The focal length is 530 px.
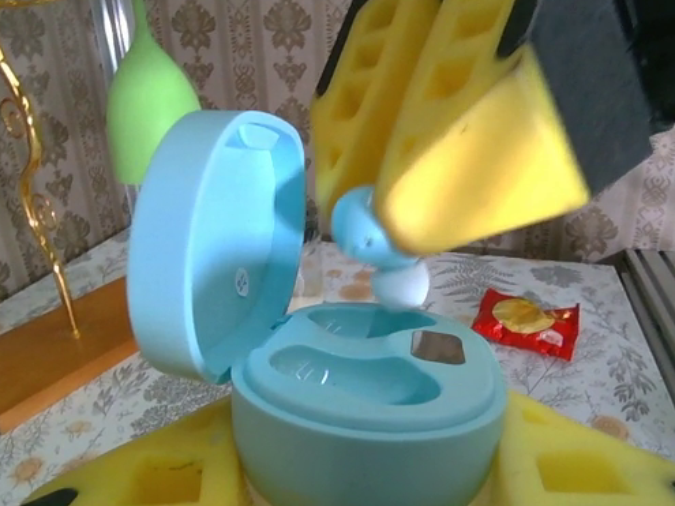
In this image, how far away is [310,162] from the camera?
2.531 ft

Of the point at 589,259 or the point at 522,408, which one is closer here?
the point at 522,408

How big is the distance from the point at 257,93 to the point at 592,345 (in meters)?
0.546

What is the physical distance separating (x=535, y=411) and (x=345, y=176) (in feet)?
0.183

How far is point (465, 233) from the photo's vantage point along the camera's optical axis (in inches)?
3.86

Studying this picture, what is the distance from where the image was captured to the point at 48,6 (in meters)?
0.672

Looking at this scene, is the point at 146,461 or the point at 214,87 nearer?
the point at 146,461

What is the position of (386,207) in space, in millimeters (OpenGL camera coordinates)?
(9, 8, -95)

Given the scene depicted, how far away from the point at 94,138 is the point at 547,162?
31.62 inches

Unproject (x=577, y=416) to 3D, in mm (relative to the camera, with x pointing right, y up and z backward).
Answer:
(195, -133, -425)

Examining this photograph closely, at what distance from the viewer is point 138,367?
1.670 feet

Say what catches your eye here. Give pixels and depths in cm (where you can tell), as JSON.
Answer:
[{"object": "case", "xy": [372, 422], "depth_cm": 6.1}, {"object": "blue earbud", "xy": [386, 269], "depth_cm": 10.4}, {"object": "green glass", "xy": [147, 108]}]

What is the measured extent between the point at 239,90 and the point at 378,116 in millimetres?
704

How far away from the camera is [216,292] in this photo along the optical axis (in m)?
0.081

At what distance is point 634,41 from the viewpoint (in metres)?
0.119

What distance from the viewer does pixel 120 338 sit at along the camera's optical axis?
0.529 m

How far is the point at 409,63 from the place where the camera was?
0.114 meters

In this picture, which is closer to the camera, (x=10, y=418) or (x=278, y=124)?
(x=278, y=124)
